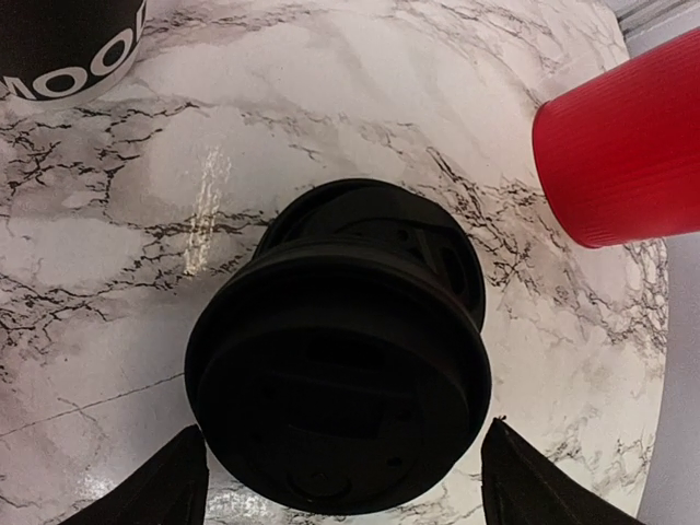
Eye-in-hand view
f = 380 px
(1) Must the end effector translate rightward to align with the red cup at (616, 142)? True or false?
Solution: True.
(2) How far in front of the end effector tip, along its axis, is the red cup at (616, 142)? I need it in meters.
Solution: Something like 0.098 meters.
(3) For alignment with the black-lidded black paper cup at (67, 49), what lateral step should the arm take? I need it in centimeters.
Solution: Maybe 8.1 centimeters left.
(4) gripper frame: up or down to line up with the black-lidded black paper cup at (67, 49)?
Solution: You'd move up.
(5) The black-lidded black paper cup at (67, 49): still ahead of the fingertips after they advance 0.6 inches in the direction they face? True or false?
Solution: True.
